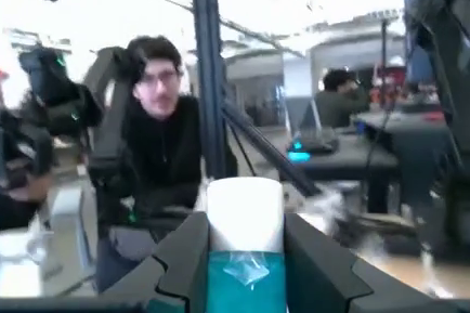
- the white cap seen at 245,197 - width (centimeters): 2.1
